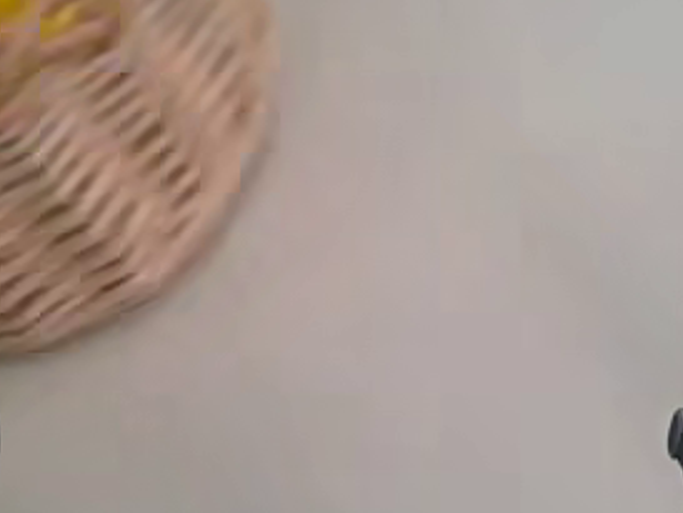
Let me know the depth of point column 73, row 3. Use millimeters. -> Roughly 226 mm.
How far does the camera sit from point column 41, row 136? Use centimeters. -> Point column 41, row 136 sits about 22.9 cm away.
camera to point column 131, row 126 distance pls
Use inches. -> 9.8 in, roughly.
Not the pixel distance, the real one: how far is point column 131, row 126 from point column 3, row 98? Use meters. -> Approximately 0.036 m.
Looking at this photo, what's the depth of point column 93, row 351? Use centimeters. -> Around 29.1 cm.
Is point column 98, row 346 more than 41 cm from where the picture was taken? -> no
